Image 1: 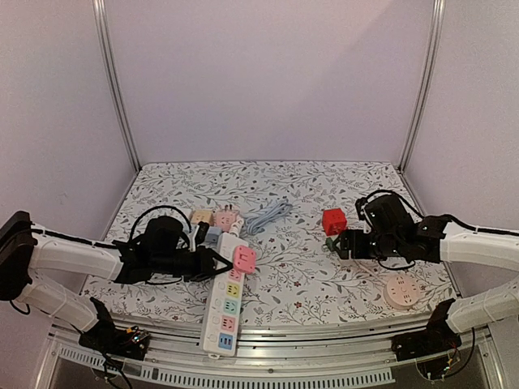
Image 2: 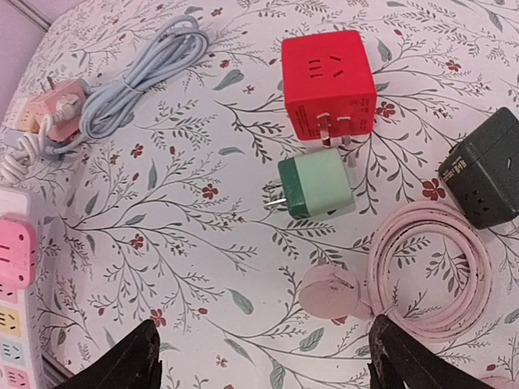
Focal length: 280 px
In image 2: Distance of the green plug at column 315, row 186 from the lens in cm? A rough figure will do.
18 centimetres.
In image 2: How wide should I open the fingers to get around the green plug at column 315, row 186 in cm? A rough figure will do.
Looks like 4 centimetres.
